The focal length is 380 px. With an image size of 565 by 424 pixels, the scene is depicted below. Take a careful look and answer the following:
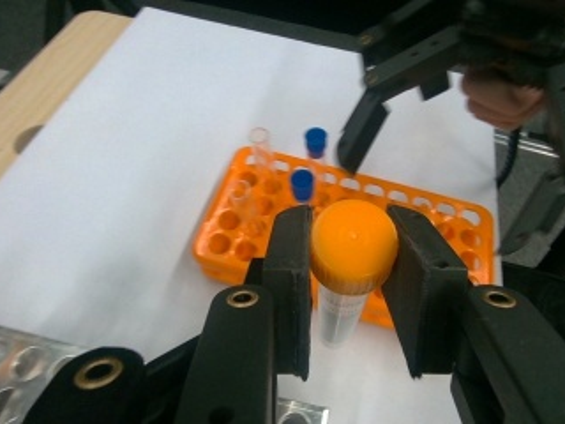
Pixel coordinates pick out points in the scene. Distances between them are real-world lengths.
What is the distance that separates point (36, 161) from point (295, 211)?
0.400 metres

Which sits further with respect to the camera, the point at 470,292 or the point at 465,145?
the point at 465,145

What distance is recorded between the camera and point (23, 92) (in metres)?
0.492

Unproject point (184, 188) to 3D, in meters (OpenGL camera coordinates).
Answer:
(-0.098, 0.024, -0.399)

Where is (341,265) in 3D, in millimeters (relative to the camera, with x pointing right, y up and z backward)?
(13, -12, -85)

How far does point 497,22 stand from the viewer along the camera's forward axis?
0.162 metres

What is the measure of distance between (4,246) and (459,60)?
15.49 inches

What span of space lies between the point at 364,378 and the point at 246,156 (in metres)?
0.218

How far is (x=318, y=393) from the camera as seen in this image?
300mm

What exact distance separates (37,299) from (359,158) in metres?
0.296

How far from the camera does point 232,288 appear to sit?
75 millimetres

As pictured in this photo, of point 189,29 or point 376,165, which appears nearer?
point 376,165

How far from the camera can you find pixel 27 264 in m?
0.352

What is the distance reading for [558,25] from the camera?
15.2cm

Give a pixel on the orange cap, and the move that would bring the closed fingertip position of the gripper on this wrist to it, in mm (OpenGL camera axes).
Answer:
(354, 253), offset (-2, -2, 26)

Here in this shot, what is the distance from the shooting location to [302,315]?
76 mm

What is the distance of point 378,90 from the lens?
0.193 meters

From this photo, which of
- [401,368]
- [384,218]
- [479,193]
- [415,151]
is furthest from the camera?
[415,151]
